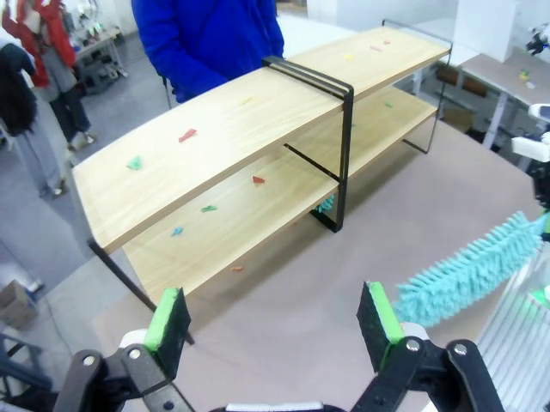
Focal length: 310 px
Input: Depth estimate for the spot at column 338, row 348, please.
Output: 543 mm.
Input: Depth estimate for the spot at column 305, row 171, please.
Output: 618 mm.
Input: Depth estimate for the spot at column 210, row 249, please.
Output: 522 mm.
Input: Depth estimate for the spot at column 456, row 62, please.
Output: 1462 mm.
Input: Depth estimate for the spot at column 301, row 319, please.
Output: 588 mm.
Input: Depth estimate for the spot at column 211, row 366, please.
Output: 539 mm.
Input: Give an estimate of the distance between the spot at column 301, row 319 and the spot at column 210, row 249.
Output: 229 mm.
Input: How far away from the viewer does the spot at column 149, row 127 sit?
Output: 459 mm.
